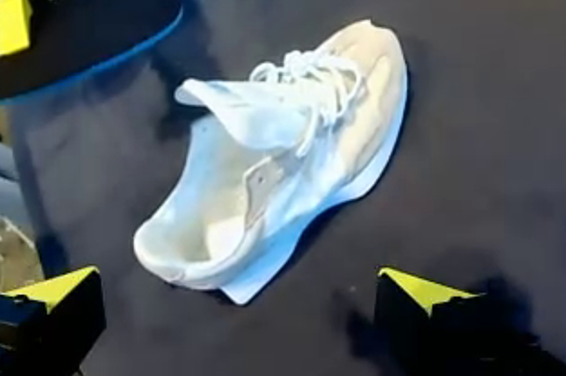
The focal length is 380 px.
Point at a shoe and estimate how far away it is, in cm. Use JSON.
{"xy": [293, 143], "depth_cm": 25.6}
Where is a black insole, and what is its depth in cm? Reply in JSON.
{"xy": [93, 28], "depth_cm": 20.7}
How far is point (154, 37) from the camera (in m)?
0.201
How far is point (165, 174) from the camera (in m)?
0.449
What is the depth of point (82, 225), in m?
0.501
